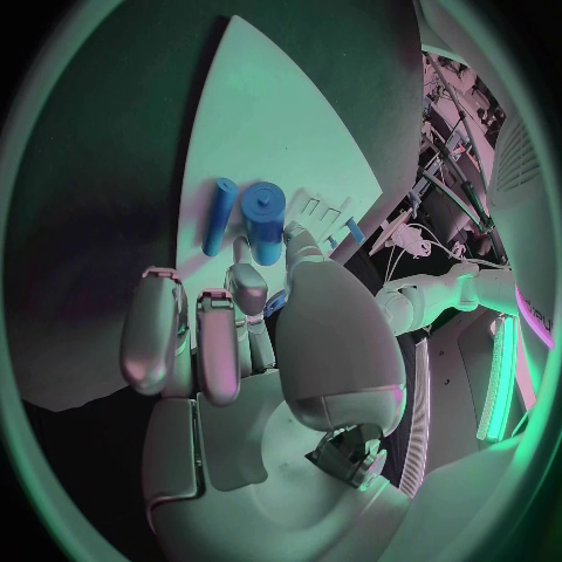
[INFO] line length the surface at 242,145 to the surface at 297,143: 46 millimeters
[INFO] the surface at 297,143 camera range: 104 millimeters
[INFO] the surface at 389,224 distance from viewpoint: 1354 millimeters
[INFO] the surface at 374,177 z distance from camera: 221 millimeters
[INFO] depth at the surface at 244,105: 65 millimeters
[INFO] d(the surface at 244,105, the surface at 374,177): 252 millimeters
